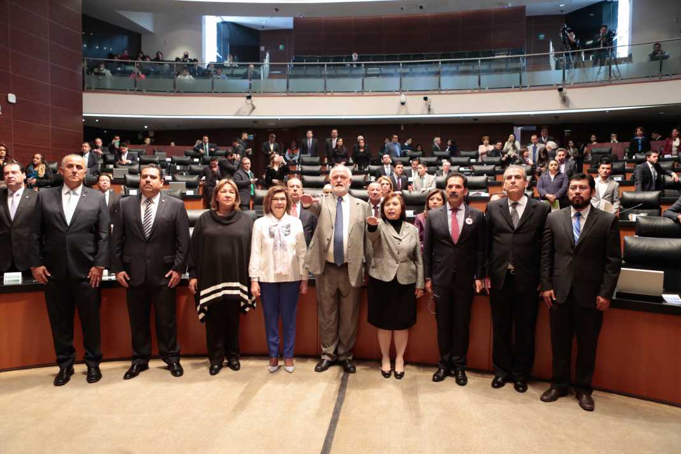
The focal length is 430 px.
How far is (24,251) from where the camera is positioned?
3471 millimetres

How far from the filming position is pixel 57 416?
254 centimetres

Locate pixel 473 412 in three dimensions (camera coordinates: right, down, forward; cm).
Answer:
(81, 113, 261)

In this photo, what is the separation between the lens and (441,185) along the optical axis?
7.56 metres

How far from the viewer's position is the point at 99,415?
2537 mm

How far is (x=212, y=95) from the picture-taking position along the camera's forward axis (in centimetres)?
1333

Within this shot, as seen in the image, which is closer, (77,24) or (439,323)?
(439,323)

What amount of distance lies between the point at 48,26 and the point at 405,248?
12309mm

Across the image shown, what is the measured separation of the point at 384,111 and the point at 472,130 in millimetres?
3625

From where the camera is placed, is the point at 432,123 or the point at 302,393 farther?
the point at 432,123

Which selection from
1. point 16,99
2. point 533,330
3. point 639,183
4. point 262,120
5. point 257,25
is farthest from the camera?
point 257,25

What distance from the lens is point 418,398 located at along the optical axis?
2.80m

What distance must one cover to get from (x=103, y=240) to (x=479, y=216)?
8.74 ft

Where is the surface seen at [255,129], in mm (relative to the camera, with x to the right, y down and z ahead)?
(-3122, -3566, 15719)

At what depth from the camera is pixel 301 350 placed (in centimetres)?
355

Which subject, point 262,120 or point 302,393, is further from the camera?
point 262,120

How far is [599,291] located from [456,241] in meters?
0.91

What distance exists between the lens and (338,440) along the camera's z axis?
7.54ft

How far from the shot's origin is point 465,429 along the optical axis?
2.42m

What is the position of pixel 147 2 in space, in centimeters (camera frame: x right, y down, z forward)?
(-638, -741, 1417)

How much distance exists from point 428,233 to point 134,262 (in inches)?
82.6

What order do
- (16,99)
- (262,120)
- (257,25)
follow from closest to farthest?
(16,99), (262,120), (257,25)

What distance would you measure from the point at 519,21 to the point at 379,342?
617 inches
